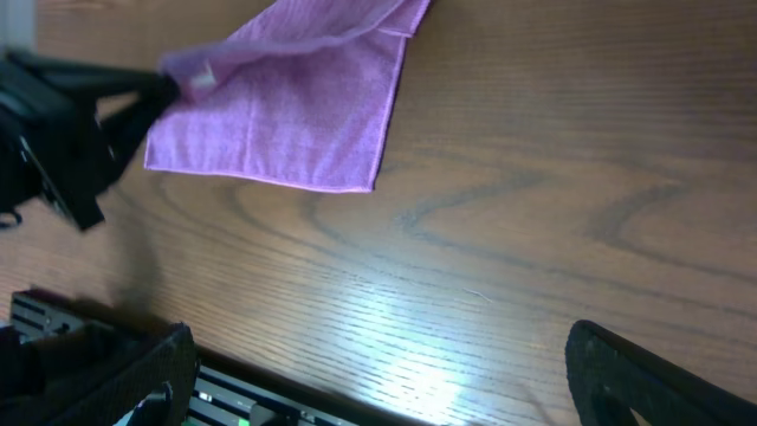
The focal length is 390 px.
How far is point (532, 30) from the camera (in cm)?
27.5
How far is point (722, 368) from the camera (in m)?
0.226
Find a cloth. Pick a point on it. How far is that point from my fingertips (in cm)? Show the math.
Where the fingertips would meet: pixel (374, 352), depth ≈ 9.5 cm
Cloth: pixel (277, 120), depth ≈ 36.6 cm
Forward = object depth - fingertip depth = 36.6 - 9.5 = 27.1 cm
Right of the fingertips ≈ -9.3 cm
Down from the fingertips ≈ -12.2 cm
Total distance = √(forward² + right² + down²) = √(27.1² + (-9.3)² + (-12.2)²) = 31.1 cm
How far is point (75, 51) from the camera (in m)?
0.505
